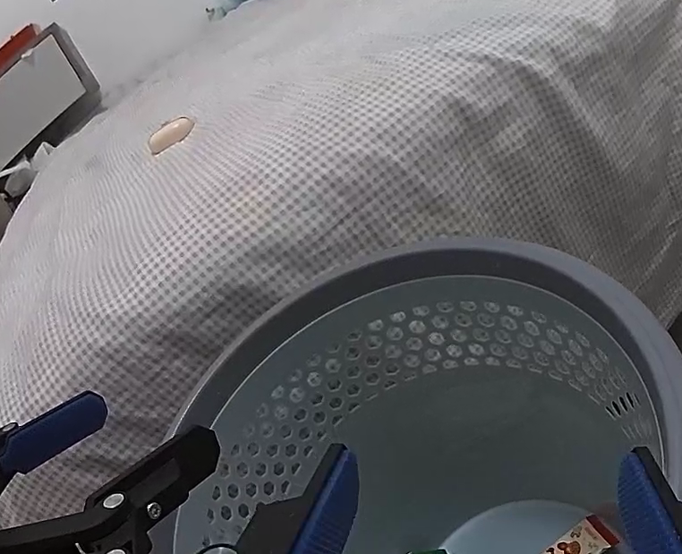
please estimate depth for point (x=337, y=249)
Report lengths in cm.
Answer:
35.7 cm
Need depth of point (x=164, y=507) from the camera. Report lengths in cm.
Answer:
15.3 cm
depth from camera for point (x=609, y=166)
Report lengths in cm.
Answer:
41.9 cm
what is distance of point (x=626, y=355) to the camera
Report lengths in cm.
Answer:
19.6 cm
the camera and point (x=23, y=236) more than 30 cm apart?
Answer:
Yes
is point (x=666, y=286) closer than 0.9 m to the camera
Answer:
Yes
